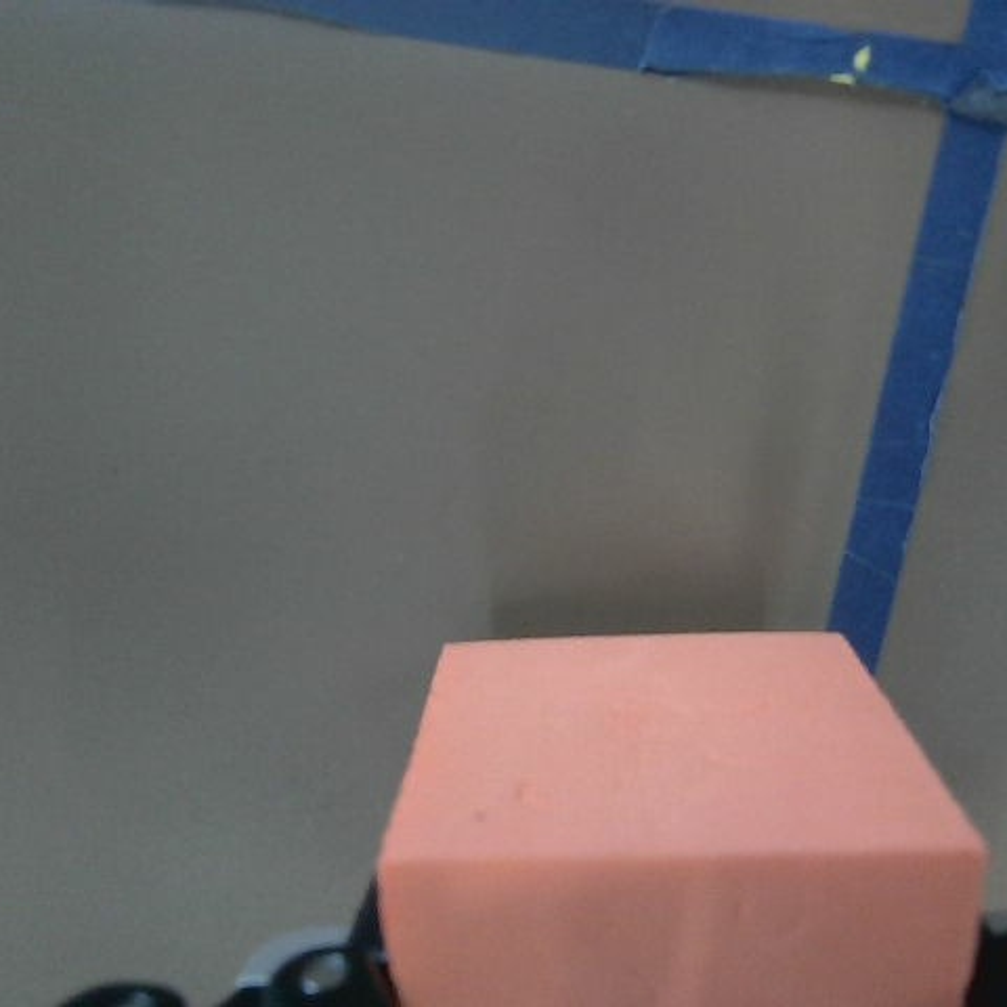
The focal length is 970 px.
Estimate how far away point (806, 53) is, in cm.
14.2
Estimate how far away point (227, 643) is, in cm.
16.8
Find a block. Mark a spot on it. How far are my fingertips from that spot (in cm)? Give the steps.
Where the fingertips would meet: pixel (647, 857), depth ≈ 16.0 cm
Block: pixel (703, 819), depth ≈ 10.3 cm
Forward = object depth - fingertip depth = 10.3 - 16.0 = -5.7 cm
Right of the fingertips ≈ 0.2 cm
Down from the fingertips ≈ -2.5 cm
Total distance = √(forward² + right² + down²) = √((-5.7)² + 0.2² + (-2.5)²) = 6.2 cm
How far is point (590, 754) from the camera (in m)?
0.12
